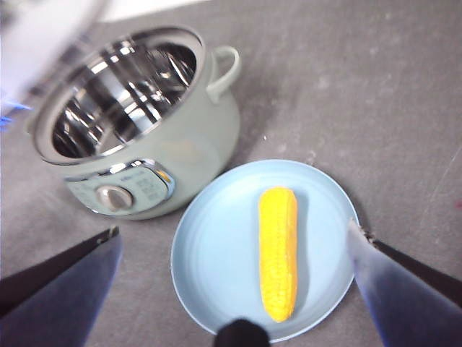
Determine the distance from the light-blue plate at [215, 277] to the corn at [278, 202]. Tell me briefly.
Answer:
Best guess: 0.106 m.
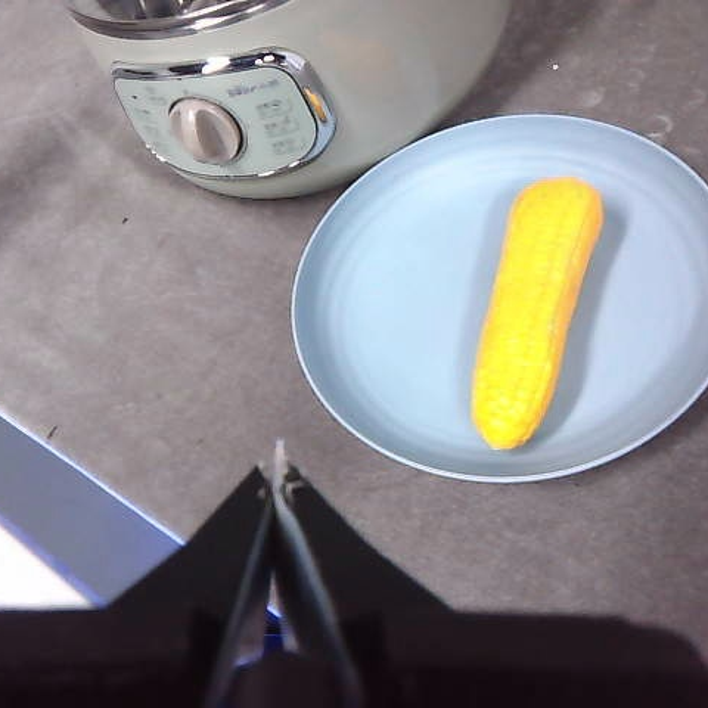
Determine the distance from the light-blue plate at [393, 286] to the corn at [553, 221]. Tell me briefly.
Answer:
Best guess: 0.087 m.
